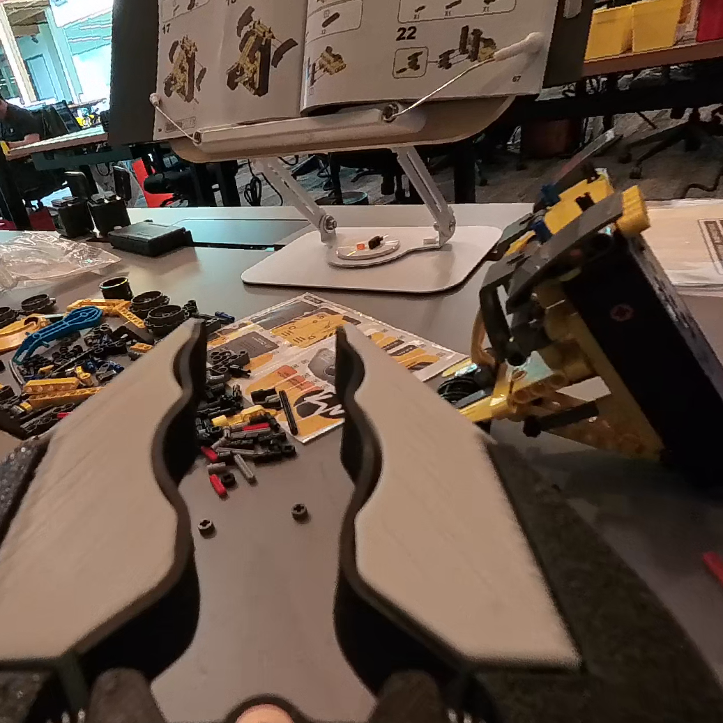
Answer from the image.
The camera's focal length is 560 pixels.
**Question:** Tell me the distance from the viewpoint to the stand at pixel [348, 134].
A: 54 mm B: 415 mm C: 210 mm D: 106 mm
**Answer:** B: 415 mm

**Question:** Let me check the distance from the stand at pixel [348, 134] to the spot at pixel [122, 366].
A: 126 mm B: 242 mm C: 464 mm D: 891 mm
**Answer:** B: 242 mm

**Question:** Which lies at a shorter distance from the camera: the spot at pixel [385, 649] or the spot at pixel [311, 44]?
A: the spot at pixel [311, 44] B: the spot at pixel [385, 649]
**Answer:** B: the spot at pixel [385, 649]

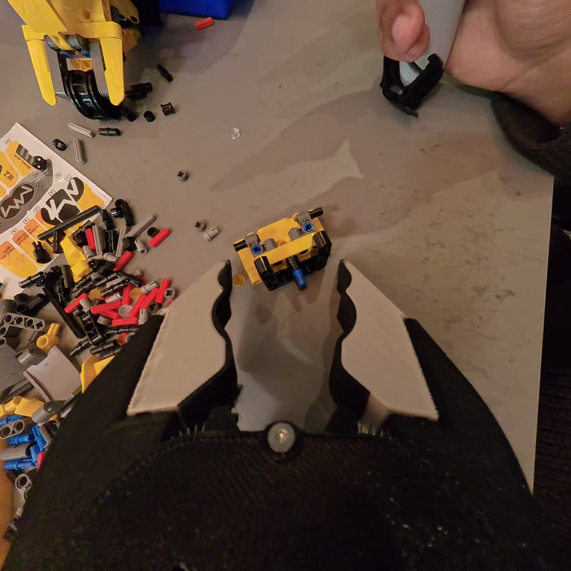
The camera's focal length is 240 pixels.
**Question:** Tell me the distance from the viewpoint to the tiny orange round stud at pixel [238, 279].
A: 638 mm B: 1283 mm C: 317 mm D: 157 mm
**Answer:** D: 157 mm

**Question:** Let me check the distance from the large yellow model at pixel [77, 52] to the sticker sheet at pixel [37, 197].
A: 68 mm B: 175 mm C: 109 mm
**Answer:** C: 109 mm

**Question:** Which lies at a shorter distance from the camera: the sticker sheet at pixel [37, 197] or the grey table at pixel [401, 247]?
A: the sticker sheet B: the grey table
**Answer:** B: the grey table

